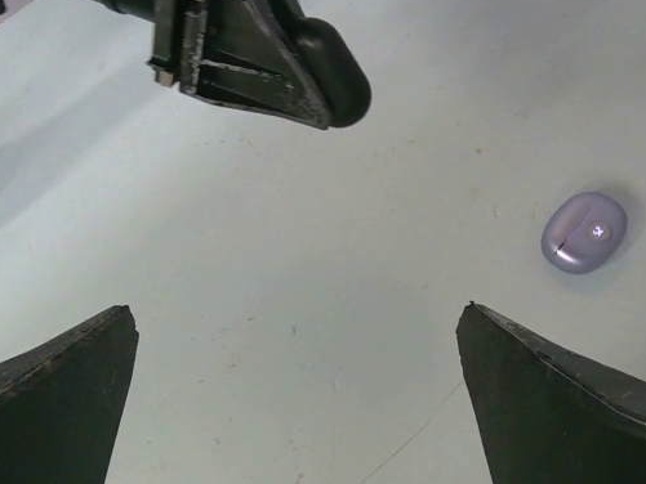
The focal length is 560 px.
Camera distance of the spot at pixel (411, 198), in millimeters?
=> about 461 mm
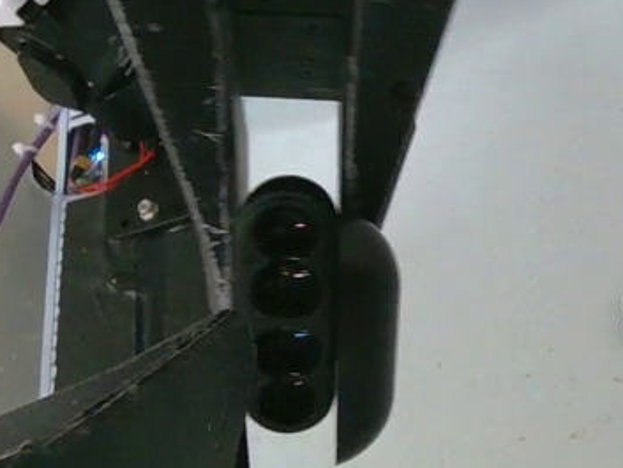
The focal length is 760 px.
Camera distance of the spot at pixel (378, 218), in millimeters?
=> about 189 mm
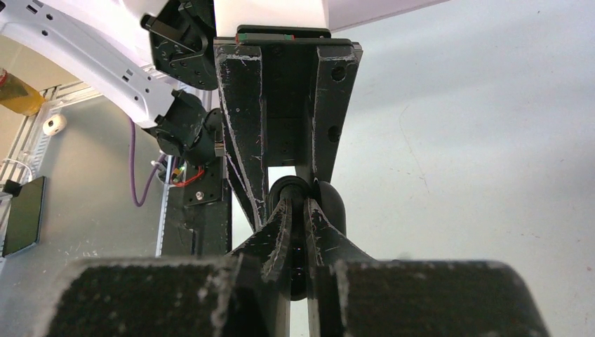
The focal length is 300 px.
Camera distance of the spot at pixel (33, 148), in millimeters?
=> about 710 mm
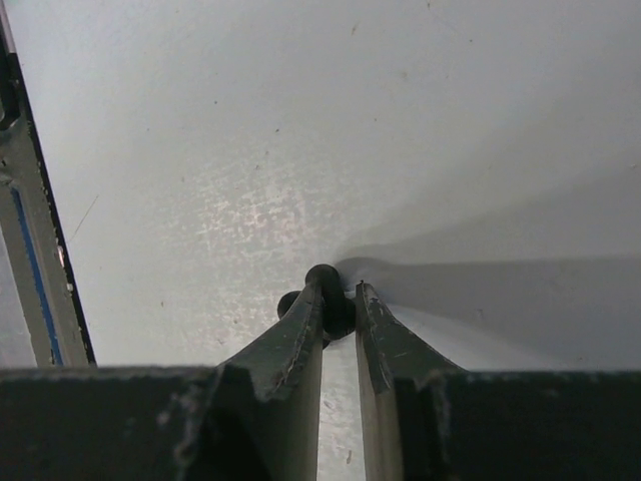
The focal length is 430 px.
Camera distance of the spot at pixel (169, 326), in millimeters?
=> about 251 mm
